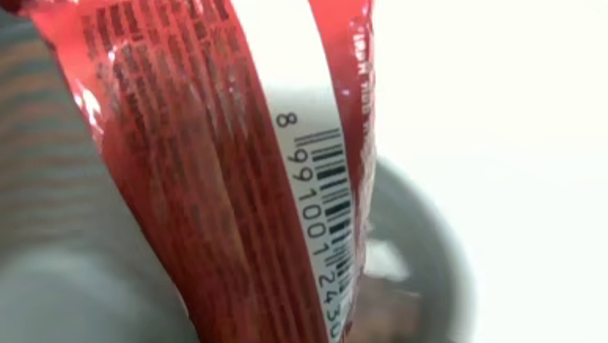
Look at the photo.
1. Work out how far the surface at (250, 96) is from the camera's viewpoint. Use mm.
75
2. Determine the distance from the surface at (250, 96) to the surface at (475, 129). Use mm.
432
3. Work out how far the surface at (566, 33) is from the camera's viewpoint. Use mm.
404
